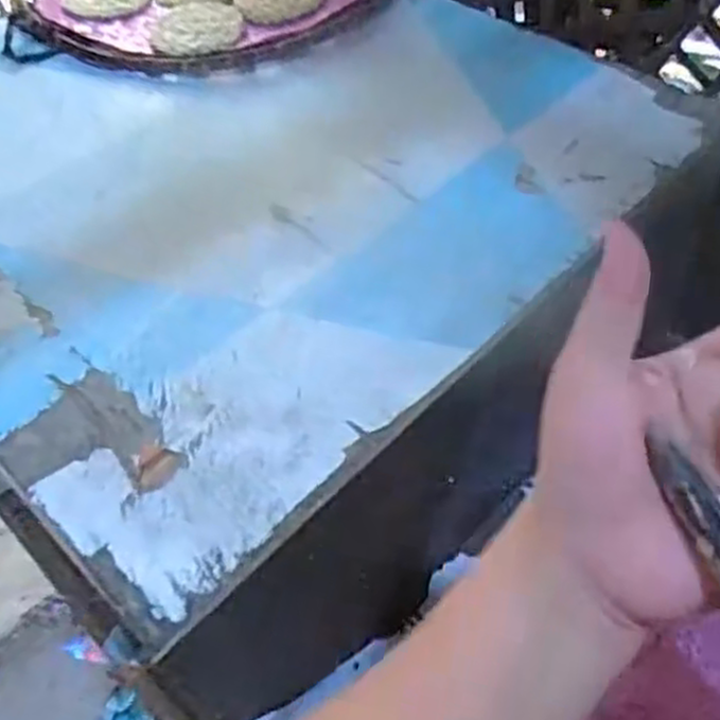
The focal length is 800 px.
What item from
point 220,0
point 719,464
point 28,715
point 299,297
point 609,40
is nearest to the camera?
point 719,464

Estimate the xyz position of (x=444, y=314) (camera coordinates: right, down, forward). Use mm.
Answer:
(49, -27, 467)

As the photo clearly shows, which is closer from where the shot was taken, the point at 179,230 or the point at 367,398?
the point at 367,398

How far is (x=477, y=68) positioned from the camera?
24.53 inches

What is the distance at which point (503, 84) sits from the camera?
608 millimetres

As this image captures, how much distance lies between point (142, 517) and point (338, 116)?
34.0 centimetres

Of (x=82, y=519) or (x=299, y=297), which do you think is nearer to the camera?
(x=82, y=519)

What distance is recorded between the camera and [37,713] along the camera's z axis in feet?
4.25

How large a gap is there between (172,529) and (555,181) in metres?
0.33

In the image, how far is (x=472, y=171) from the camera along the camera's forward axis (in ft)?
1.79

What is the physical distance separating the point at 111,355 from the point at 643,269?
313 mm

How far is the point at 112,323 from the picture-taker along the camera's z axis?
48.3 cm

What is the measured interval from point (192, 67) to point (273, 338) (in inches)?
11.56

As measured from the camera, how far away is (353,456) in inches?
16.18

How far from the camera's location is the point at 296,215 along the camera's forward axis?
53.3cm

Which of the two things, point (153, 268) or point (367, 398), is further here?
point (153, 268)

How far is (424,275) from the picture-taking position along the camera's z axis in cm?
48.8

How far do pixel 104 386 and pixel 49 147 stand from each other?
0.25m

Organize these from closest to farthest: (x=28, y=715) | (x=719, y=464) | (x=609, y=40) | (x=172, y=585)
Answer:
1. (x=719, y=464)
2. (x=172, y=585)
3. (x=609, y=40)
4. (x=28, y=715)

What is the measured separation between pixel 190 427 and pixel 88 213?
0.21 metres

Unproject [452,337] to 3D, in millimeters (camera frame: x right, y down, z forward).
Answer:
(53, -13, 457)

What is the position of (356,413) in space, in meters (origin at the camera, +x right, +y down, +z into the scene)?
(-0.002, 0.028, 0.436)

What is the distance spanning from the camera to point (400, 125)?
23.06 inches
